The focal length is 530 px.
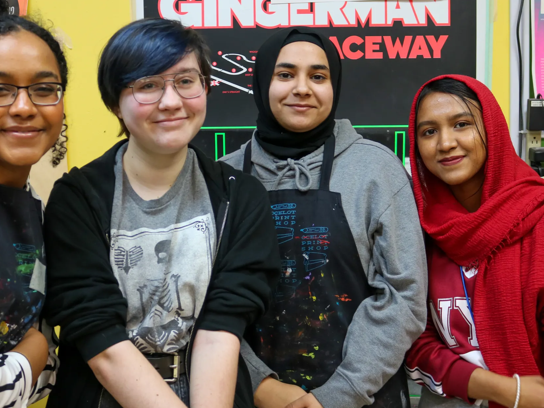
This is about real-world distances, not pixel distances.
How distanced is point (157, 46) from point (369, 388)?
878 mm

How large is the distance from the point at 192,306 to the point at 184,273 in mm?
68

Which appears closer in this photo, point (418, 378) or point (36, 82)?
point (36, 82)

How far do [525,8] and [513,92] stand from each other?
12.8 inches

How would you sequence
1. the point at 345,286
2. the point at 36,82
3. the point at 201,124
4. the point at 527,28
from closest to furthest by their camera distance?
the point at 36,82 → the point at 201,124 → the point at 345,286 → the point at 527,28

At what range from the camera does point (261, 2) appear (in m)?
2.07

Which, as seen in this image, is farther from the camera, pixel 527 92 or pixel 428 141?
pixel 527 92

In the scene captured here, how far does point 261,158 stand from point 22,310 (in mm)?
702

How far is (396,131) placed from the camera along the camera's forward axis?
7.03ft

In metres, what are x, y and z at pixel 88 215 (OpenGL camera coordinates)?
(-0.36, -0.02, -1.01)

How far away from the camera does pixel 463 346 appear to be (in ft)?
4.33

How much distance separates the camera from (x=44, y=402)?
212 cm

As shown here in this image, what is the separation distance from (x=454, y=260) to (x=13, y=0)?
190cm

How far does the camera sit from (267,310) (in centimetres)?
119

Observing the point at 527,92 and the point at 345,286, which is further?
the point at 527,92

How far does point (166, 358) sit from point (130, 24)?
0.68 meters

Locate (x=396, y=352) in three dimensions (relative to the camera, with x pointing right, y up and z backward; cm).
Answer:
(28, -34, -125)

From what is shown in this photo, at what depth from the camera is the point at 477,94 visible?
1.36m

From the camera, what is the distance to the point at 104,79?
1056 millimetres

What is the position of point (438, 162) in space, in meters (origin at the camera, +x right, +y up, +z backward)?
(0.42, 0.11, -1.38)

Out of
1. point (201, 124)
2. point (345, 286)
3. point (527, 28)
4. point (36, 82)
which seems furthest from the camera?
point (527, 28)

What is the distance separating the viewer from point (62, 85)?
102 centimetres

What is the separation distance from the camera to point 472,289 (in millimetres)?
1332
